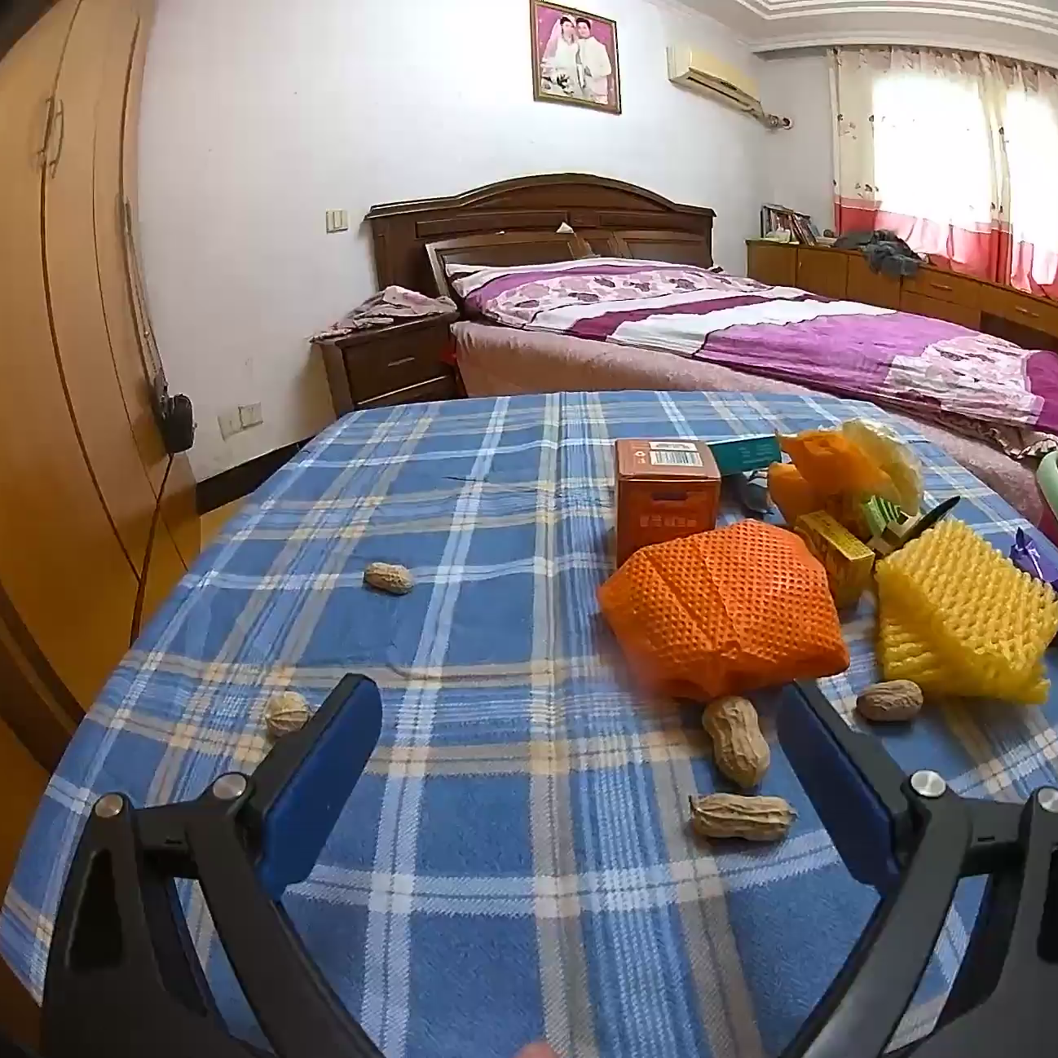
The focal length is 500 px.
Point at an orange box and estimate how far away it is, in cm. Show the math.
Position in the image: (666, 483)
Endpoints: (616, 502), (719, 502)
Size in the image = 719 - 616 = 103 px
Physical size: about 4.5 cm
Depth = focal length * physical size / size in the image = 500 * 4.5 / 103 = 21.8 cm
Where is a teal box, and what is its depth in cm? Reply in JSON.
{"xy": [738, 454], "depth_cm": 27.1}
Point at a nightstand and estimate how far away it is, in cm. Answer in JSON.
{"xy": [394, 362], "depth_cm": 155.5}
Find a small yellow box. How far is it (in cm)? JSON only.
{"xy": [847, 561], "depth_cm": 19.0}
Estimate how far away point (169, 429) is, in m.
1.054
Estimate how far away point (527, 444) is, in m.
0.372
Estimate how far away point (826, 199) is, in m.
2.665
